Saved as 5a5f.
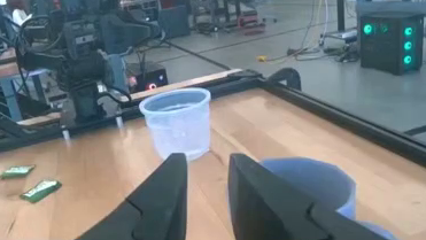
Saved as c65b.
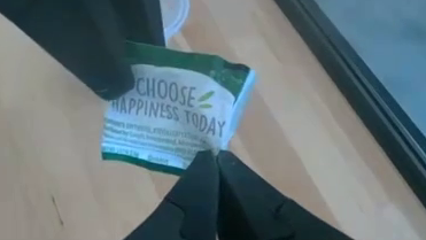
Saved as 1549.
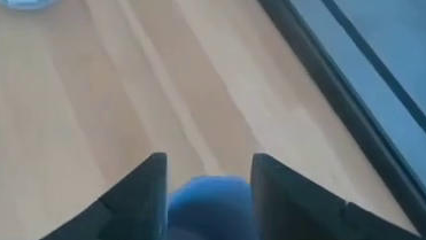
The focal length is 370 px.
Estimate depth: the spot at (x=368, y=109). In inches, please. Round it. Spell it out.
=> Fifteen inches.
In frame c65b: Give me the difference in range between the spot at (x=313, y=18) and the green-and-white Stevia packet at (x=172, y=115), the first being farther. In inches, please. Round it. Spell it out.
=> Thirteen inches.
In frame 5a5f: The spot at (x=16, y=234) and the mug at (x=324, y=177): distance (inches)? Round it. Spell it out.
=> Fourteen inches.
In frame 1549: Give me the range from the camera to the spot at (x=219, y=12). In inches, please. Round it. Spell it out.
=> Sixteen inches.
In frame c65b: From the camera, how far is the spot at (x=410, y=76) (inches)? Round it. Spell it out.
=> Seventy-eight inches.
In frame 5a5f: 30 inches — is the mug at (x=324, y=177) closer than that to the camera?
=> Yes.
